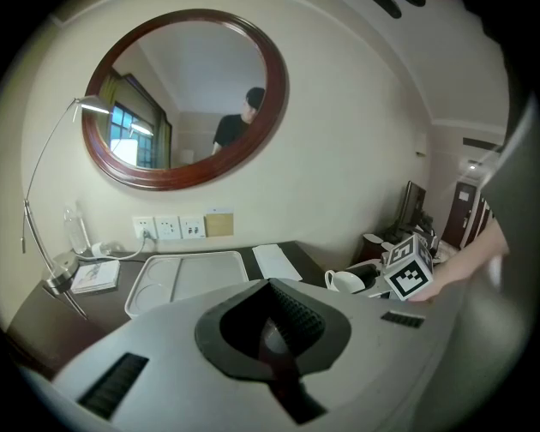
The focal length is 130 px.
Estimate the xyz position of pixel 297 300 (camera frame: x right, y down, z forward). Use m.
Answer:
(0.017, 0.053, 0.072)

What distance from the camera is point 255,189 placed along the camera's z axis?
1.569 ft

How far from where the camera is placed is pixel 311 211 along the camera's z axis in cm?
60.9

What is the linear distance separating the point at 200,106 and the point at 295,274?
0.630m

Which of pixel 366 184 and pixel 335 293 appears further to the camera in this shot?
pixel 366 184

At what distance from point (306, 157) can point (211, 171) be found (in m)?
0.379

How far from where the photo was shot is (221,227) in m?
0.478

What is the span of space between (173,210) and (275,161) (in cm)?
41.4

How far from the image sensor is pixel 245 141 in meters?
0.390

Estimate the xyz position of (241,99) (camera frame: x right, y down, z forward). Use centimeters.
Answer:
(-9.6, -39.3, 34.2)

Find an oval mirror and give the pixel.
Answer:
(184,99)

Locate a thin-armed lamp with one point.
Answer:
[56,280]

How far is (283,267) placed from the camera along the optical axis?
43.4 cm

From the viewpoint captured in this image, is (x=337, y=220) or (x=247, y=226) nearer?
(x=247, y=226)

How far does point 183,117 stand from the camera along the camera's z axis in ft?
0.980

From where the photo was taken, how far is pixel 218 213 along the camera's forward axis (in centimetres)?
45.8

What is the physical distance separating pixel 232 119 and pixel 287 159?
0.816 feet

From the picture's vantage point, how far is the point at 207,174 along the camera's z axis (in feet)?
1.246

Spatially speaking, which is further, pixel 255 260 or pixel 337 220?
pixel 337 220
